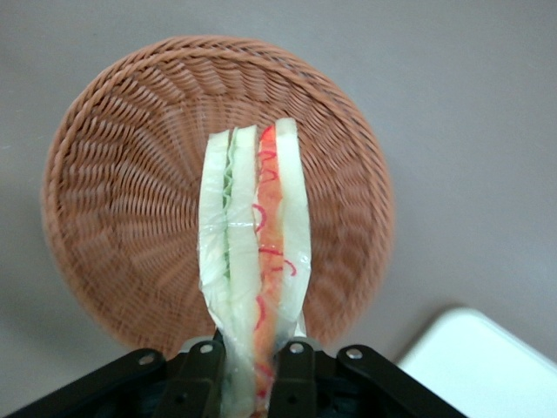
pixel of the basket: <121, 199>
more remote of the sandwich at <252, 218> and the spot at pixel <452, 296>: the spot at pixel <452, 296>
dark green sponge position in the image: not found
